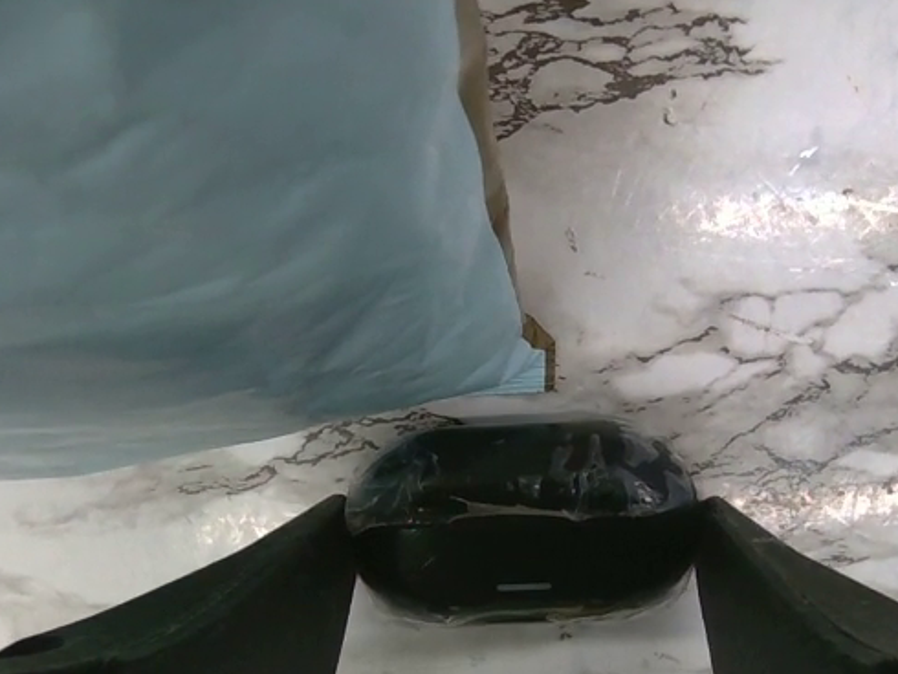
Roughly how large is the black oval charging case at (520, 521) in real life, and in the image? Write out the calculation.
Real size ≈ 6.5 cm
Edges: (351, 526), (695, 516)
Apparent size = √((695 − 351)² + (526 − 516)²) = 344 px
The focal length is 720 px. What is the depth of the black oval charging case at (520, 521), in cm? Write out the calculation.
Distance from the camera = focal length × real size / apparent size = 720 × 6.5 / 344 = 13.6 cm
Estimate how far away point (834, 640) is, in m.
0.08
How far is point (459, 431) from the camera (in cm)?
13.9
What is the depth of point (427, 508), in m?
0.13
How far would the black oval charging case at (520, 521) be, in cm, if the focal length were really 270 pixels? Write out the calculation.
Distance from the camera = focal length × real size / apparent size = 270 × 6.5 / 344 = 5.1 cm
